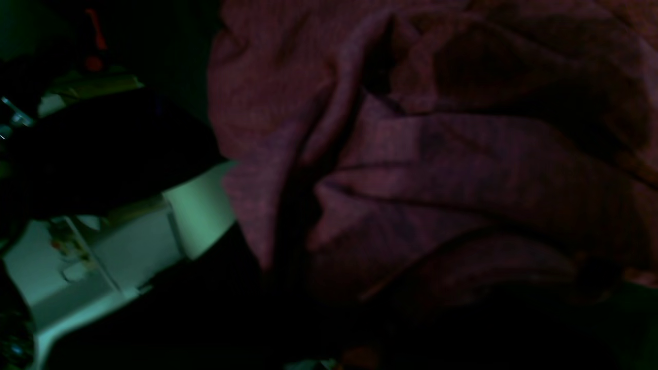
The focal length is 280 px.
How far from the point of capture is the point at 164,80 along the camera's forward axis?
1.099ft

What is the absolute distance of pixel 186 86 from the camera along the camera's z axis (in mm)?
303
